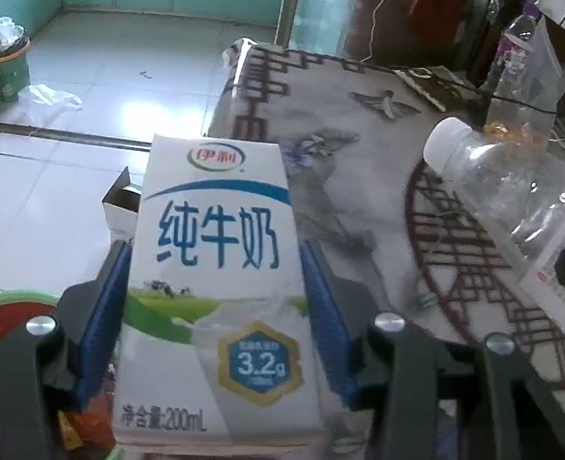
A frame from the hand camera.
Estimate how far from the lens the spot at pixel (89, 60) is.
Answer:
1812mm
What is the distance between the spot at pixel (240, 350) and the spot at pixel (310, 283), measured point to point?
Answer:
26mm
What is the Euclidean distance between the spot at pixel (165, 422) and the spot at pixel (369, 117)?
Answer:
585mm
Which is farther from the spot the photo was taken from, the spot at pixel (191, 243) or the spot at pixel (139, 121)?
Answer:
the spot at pixel (139, 121)
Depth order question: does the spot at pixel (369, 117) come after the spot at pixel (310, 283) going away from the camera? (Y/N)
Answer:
Y
